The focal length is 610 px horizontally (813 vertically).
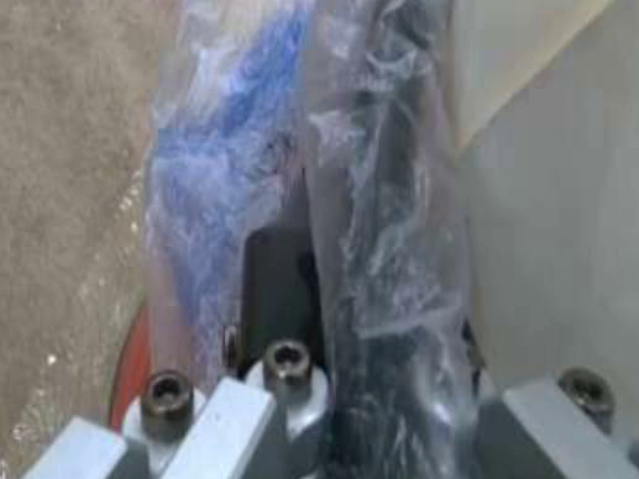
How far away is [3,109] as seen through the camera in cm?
49.1

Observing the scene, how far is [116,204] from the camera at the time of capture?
49.9 cm

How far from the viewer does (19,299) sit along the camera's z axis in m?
0.44

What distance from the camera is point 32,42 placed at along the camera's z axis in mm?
528

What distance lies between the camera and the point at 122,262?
483 millimetres

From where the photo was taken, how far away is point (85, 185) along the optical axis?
0.49 metres
